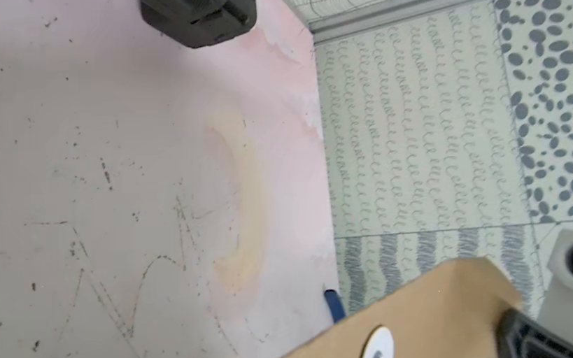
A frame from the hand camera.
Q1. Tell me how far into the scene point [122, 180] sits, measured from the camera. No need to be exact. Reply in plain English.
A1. Seen from the camera, point [122, 180] lies at a depth of 28 centimetres.

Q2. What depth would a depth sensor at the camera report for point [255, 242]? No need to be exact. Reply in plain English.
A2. Measured from the camera, point [255, 242] is 46 centimetres away.

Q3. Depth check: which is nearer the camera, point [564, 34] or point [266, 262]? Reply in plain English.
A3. Of point [564, 34] and point [266, 262], the lower depth value goes to point [266, 262].

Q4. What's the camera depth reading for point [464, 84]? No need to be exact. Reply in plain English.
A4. Relative to the camera, point [464, 84] sits at a depth of 80 centimetres.

